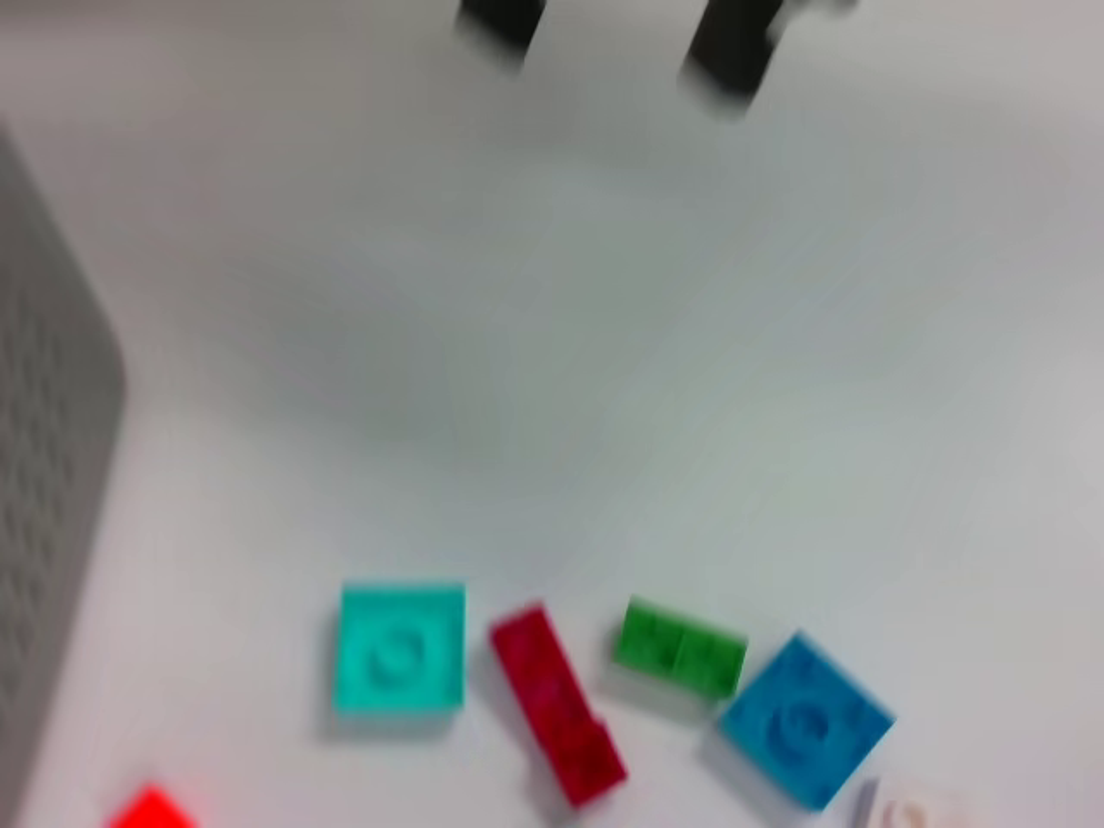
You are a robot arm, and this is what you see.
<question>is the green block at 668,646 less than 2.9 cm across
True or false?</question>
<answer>true</answer>
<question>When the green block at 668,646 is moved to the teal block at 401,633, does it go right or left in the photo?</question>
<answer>left</answer>
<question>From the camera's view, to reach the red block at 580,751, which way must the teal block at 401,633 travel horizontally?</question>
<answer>right</answer>
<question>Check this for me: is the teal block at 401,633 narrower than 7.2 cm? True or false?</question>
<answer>true</answer>
